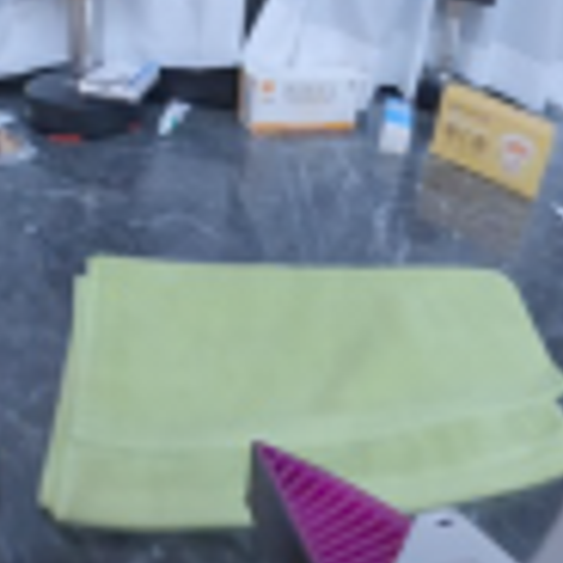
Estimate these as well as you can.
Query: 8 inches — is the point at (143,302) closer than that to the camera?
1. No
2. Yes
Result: 1.
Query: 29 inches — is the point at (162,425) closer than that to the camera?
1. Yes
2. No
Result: 1.
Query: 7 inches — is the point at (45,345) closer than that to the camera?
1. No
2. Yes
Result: 1.
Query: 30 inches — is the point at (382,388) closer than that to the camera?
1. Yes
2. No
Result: 1.
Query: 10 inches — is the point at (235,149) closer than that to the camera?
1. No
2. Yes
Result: 1.
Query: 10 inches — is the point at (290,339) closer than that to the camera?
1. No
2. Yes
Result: 1.
